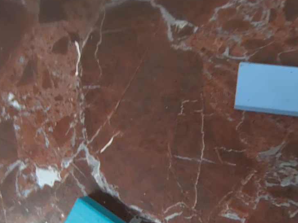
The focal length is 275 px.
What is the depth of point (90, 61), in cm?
22.3
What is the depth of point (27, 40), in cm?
23.4
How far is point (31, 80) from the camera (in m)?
0.228
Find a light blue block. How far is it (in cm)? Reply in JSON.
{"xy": [284, 90], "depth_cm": 18.4}
